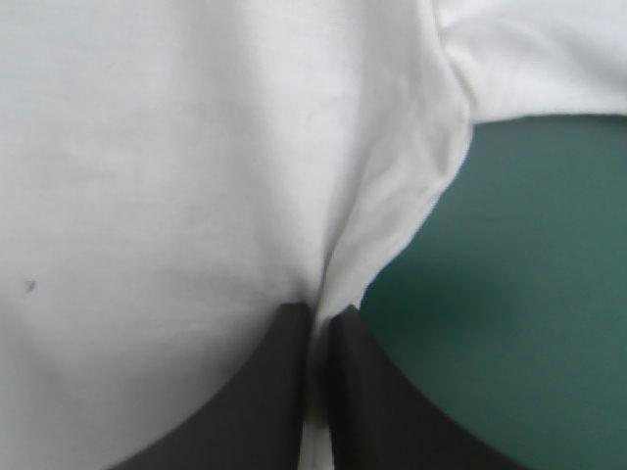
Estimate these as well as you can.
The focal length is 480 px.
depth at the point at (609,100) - 116mm.
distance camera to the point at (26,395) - 121mm.
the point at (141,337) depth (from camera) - 121mm.
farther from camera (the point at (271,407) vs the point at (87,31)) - The point at (87,31).
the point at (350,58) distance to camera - 118mm.
